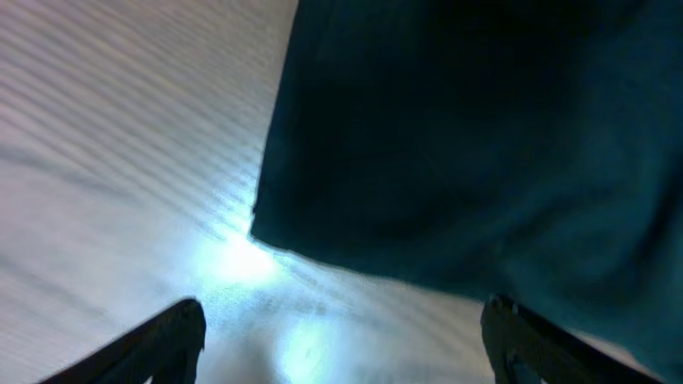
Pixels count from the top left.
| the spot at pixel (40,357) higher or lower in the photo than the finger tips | Lower |
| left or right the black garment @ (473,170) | Right |
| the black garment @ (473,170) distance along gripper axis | 3.3in |
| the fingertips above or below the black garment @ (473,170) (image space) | Below |
